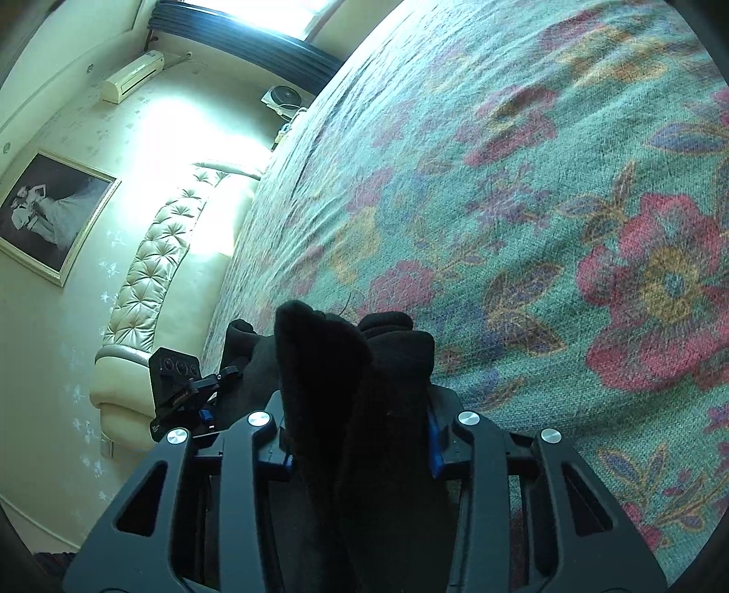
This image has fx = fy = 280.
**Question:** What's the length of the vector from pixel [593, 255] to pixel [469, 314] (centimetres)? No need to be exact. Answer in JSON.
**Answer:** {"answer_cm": 7}

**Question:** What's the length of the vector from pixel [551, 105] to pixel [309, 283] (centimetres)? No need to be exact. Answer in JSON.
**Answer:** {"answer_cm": 28}

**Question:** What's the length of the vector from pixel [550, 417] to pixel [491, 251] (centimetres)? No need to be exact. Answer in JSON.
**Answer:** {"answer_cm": 8}

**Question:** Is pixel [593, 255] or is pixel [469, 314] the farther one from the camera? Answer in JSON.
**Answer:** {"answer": "pixel [469, 314]"}

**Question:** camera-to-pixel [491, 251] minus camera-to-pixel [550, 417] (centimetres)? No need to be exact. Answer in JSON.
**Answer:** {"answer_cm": 5}

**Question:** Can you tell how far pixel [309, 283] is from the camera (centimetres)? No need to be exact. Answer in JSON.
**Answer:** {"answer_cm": 31}

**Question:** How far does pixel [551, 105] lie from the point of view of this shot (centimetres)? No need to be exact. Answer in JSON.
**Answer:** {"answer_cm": 11}

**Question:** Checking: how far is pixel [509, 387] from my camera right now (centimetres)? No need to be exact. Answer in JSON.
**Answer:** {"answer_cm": 10}

